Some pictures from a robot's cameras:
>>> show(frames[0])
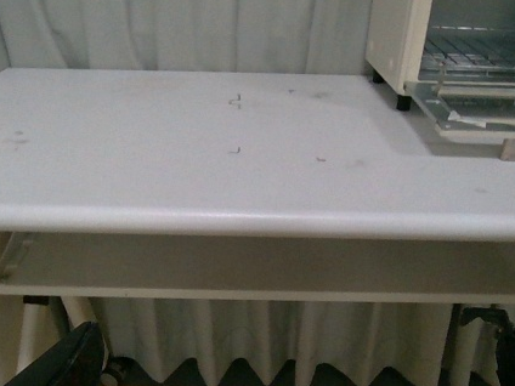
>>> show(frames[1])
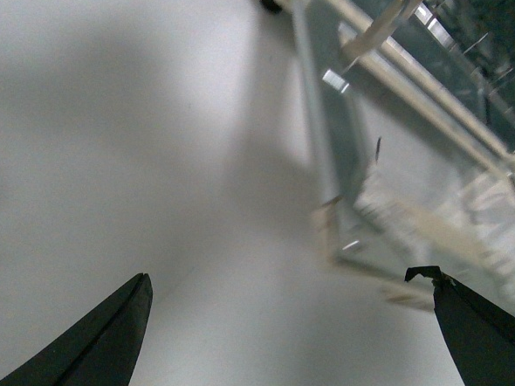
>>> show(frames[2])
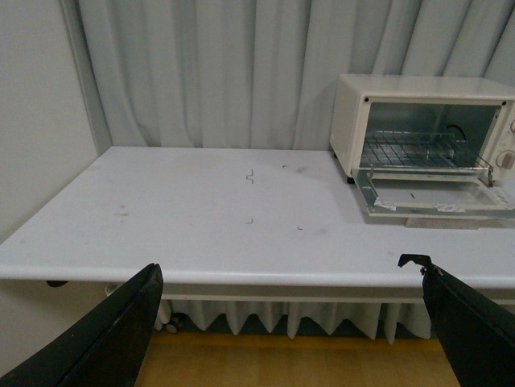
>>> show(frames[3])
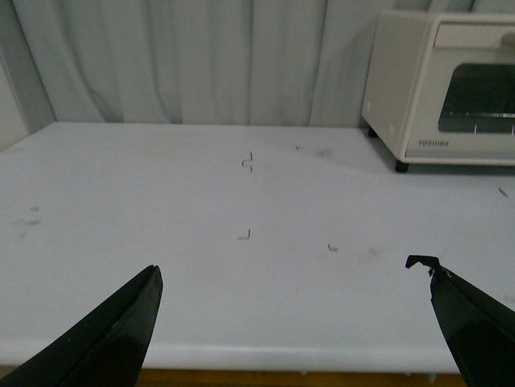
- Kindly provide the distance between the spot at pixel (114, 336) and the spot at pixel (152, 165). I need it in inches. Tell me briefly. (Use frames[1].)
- Looks like 3.9 inches.
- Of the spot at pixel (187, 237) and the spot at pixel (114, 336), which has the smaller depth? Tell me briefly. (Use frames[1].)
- The spot at pixel (114, 336), I think.
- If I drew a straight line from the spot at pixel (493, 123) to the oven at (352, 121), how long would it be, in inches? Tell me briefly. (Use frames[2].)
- Looks like 10.4 inches.
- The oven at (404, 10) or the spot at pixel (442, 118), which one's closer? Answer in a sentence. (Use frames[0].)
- The spot at pixel (442, 118) is in front.
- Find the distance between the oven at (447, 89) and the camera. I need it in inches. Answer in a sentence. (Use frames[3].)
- The depth is 18.2 inches.
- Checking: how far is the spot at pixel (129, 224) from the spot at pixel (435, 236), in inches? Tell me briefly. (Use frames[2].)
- Just about 20.6 inches.
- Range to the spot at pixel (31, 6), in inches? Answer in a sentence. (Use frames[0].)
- The spot at pixel (31, 6) sits about 29.4 inches away.
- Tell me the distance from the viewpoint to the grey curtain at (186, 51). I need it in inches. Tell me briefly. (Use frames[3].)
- 24.6 inches.
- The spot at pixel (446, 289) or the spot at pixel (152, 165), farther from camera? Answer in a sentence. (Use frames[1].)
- It would be the spot at pixel (152, 165).
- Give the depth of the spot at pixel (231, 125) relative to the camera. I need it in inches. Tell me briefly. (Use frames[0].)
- About 23.9 inches.
